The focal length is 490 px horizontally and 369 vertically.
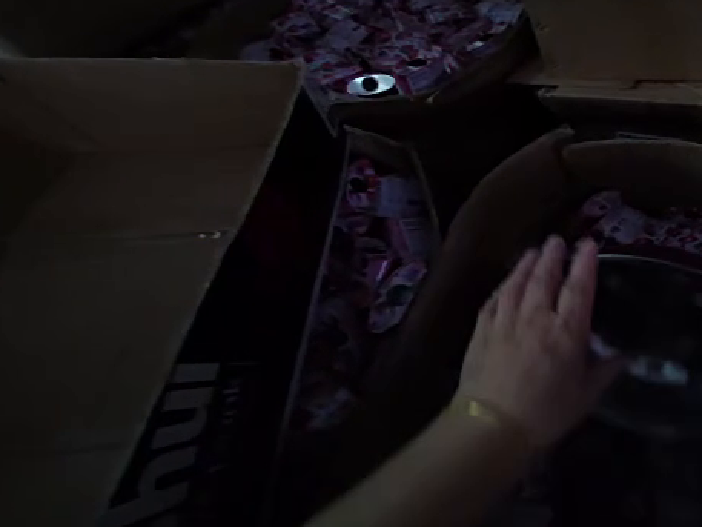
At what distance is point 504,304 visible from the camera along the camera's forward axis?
0.965 ft

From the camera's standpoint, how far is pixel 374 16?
81.7cm

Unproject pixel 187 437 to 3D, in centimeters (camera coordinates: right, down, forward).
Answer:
(-7.4, 11.5, 32.7)

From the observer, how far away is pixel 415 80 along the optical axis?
1.930 feet

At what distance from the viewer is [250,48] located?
0.849 meters

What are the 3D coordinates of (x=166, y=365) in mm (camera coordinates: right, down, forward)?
(-83, 64, 312)

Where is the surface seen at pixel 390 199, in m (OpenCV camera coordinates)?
(0.041, -0.097, 0.592)

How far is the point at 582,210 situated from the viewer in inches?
23.28

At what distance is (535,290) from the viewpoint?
0.281m

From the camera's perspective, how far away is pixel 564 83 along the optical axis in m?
0.568

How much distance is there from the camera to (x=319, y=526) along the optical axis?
0.247 m

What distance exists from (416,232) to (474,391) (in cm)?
29.2

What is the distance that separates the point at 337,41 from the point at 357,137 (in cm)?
33.9

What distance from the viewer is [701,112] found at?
452mm
